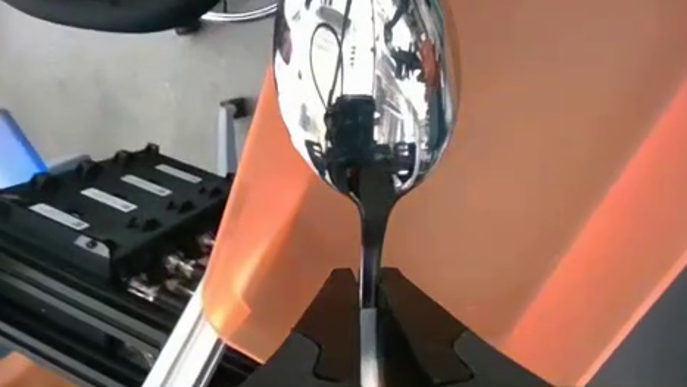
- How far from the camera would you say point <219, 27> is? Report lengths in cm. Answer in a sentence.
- It's 104.7 cm away.
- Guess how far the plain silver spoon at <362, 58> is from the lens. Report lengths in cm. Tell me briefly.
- Roughly 10.0 cm.
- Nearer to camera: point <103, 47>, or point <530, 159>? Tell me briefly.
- Should be point <530, 159>.
